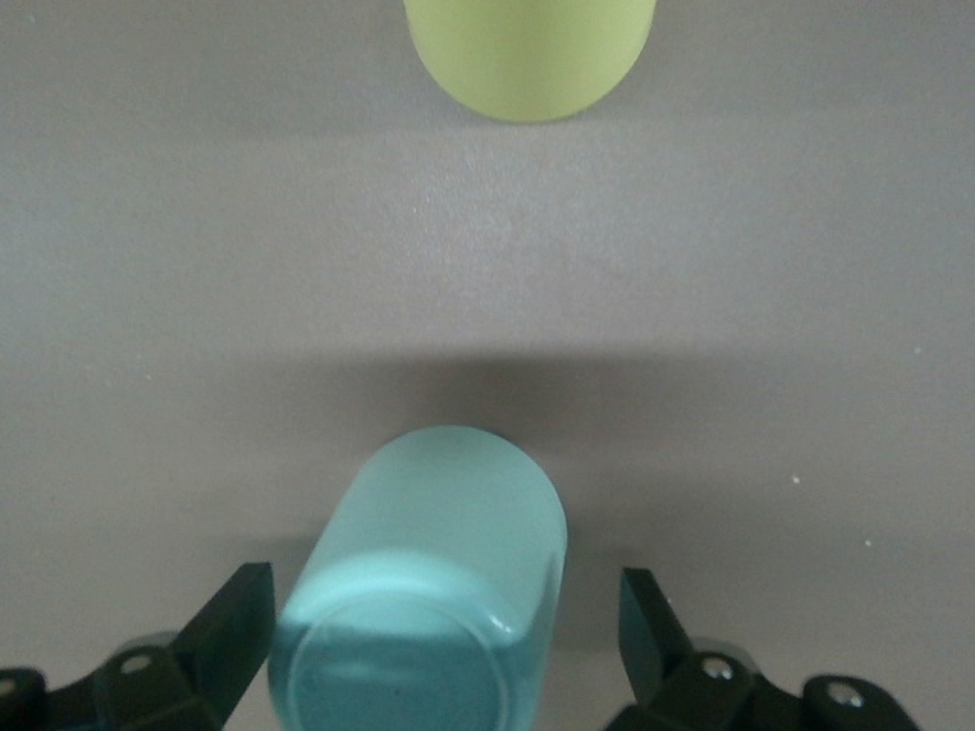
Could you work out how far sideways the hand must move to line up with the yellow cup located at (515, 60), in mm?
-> Right by 17 mm
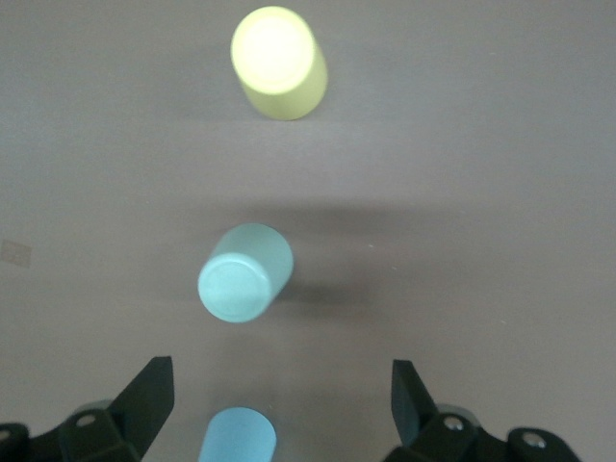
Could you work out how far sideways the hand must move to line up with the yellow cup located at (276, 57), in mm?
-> Left by 11 mm
